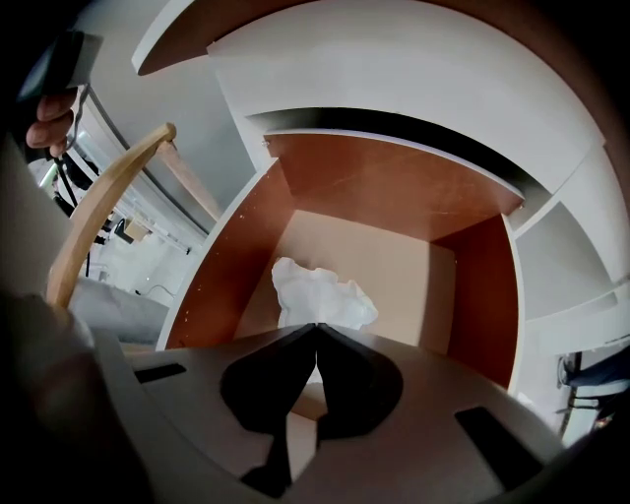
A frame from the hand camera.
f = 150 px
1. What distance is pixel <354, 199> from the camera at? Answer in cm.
18 cm
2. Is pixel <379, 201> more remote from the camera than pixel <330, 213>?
no
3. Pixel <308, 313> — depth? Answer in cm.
12 cm
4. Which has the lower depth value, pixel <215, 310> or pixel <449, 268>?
pixel <215, 310>
